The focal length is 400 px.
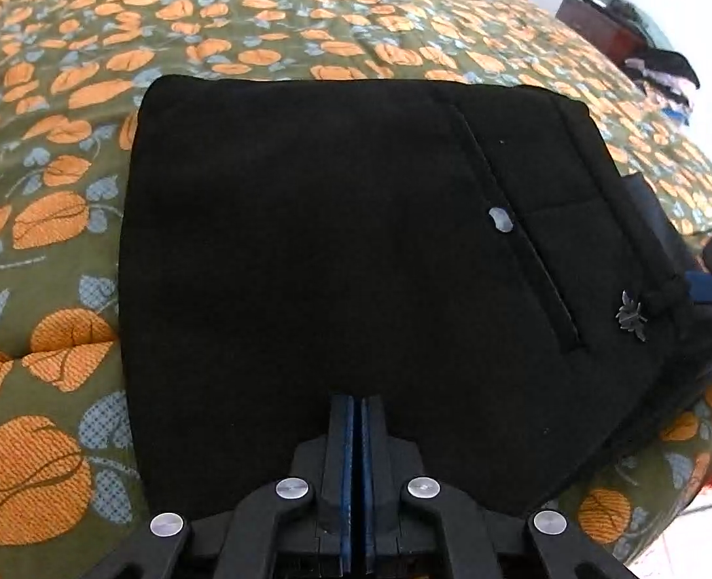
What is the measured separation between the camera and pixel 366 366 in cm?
13.3

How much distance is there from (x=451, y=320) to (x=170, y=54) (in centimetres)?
30.2

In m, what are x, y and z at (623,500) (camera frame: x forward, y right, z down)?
(0.137, 0.125, 0.096)

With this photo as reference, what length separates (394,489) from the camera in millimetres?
78

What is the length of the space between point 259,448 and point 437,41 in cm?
42.2

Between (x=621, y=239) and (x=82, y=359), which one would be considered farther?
(x=621, y=239)

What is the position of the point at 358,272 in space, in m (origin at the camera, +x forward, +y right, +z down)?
(0.149, 0.001, -0.006)

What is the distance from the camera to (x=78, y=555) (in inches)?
3.16

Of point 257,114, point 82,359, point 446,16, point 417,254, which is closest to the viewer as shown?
point 82,359

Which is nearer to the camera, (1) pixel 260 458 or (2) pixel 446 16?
(1) pixel 260 458

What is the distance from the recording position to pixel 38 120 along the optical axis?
191mm

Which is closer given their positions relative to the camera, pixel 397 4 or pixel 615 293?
pixel 615 293

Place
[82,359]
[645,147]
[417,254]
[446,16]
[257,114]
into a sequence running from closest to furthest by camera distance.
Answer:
[82,359] < [417,254] < [257,114] < [645,147] < [446,16]

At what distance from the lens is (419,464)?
89 millimetres

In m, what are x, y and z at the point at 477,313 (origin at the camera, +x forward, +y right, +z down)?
(0.148, 0.046, 0.009)

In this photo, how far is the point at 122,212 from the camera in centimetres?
16.1

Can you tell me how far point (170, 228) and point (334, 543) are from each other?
0.432ft

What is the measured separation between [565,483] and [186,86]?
26.2 centimetres

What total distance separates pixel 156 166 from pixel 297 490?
0.508 ft

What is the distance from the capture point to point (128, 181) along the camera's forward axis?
16.1cm

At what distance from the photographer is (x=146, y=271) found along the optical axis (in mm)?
139

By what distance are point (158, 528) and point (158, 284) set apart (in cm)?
9.7

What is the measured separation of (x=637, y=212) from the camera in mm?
196
